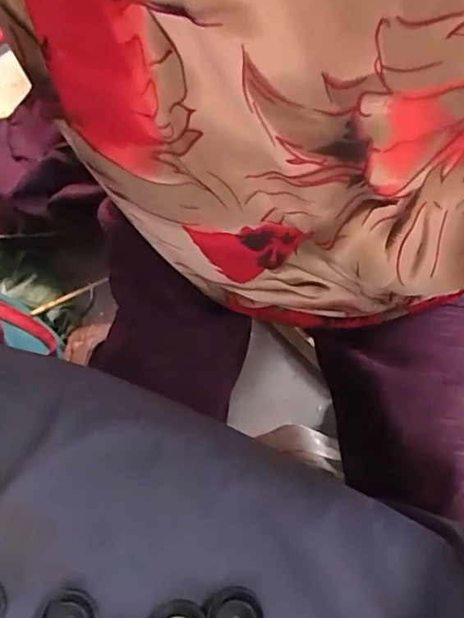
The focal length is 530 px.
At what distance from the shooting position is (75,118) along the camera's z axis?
0.941 feet

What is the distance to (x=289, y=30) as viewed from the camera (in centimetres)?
19.2

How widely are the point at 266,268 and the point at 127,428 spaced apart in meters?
0.136

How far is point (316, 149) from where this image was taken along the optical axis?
0.233 m

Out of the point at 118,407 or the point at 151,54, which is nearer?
the point at 151,54

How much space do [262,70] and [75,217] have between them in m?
0.731

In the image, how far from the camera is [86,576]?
0.331 m

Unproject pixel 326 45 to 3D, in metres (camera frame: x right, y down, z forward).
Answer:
(0.035, -0.097, 0.192)

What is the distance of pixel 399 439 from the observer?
413mm

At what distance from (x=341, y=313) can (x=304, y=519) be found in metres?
0.140

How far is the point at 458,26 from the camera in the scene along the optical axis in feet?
0.577

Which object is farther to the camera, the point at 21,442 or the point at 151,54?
the point at 21,442

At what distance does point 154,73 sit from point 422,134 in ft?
0.400

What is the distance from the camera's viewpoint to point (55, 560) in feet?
1.094

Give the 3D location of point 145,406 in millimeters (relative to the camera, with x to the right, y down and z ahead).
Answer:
(-56, 64, 351)

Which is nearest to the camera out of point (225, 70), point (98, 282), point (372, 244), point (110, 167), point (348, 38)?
point (348, 38)

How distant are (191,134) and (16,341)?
0.561 metres

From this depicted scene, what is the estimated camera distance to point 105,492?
334mm

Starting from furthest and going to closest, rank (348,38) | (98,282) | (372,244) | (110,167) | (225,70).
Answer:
1. (98,282)
2. (110,167)
3. (372,244)
4. (225,70)
5. (348,38)

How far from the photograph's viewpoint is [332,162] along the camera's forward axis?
23.6 centimetres

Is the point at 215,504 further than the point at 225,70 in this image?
Yes

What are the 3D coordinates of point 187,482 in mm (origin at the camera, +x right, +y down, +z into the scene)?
(-27, 109, 333)

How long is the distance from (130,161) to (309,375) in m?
0.593
